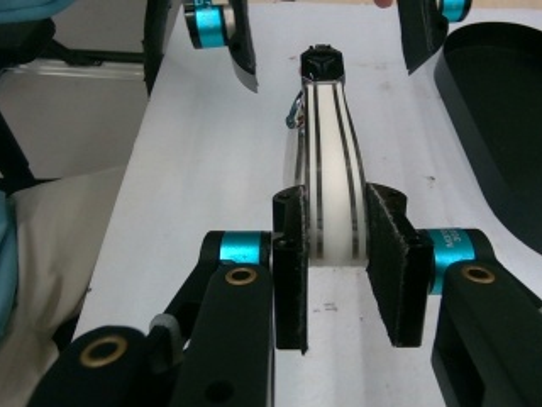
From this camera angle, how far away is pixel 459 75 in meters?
0.392

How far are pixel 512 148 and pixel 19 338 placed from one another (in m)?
0.528

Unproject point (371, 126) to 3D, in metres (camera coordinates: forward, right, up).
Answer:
(0.348, 0.098, 0.074)

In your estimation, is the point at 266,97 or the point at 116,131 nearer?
the point at 266,97

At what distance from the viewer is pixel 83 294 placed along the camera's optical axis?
458mm

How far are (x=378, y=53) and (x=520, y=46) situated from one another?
16.7cm

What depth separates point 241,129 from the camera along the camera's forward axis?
349 millimetres

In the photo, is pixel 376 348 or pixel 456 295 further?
pixel 376 348

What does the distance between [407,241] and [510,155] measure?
0.318 meters

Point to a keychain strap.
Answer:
(326,160)

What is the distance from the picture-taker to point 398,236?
2.95 inches

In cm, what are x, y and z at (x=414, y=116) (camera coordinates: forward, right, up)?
(35.6, 14.3, 8.7)

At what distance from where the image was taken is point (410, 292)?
0.074m

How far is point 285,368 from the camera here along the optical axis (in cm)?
22.1

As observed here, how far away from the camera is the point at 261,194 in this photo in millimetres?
302

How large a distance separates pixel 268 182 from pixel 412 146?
138 millimetres

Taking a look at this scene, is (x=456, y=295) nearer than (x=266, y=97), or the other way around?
(x=456, y=295)

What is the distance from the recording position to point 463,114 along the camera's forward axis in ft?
1.061
